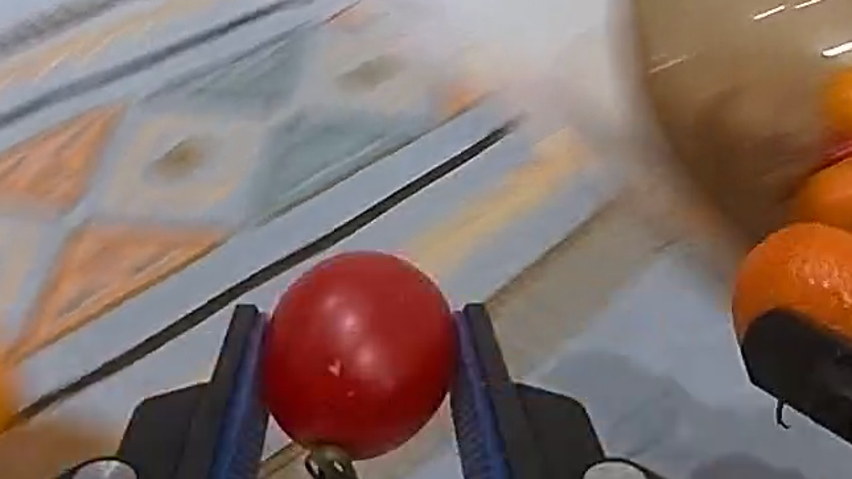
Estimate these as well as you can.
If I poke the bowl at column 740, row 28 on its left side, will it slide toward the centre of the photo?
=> no
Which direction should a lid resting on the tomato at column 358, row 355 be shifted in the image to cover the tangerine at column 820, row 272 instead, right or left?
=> right
